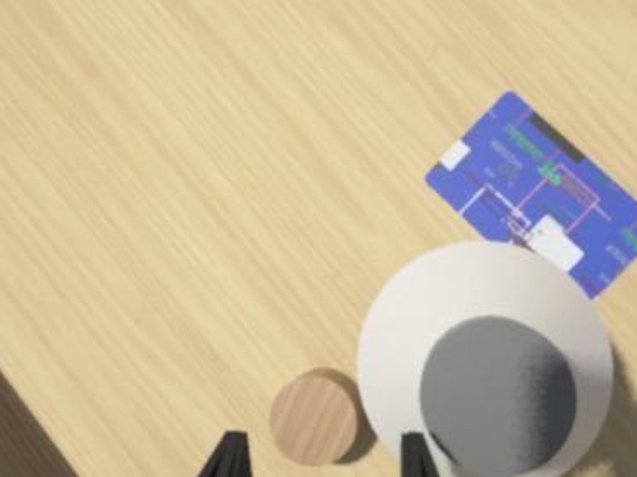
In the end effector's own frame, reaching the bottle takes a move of 3.1 cm right, 1.3 cm up and 1.0 cm forward.
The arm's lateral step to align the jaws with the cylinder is 1.3 cm left.
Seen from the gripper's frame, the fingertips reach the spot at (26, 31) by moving 15.7 cm left, 3.7 cm up and 21.9 cm forward.
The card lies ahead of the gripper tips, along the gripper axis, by 15.6 cm.
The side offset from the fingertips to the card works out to 7.9 cm right.
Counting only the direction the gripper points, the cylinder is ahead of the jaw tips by 9.6 cm.
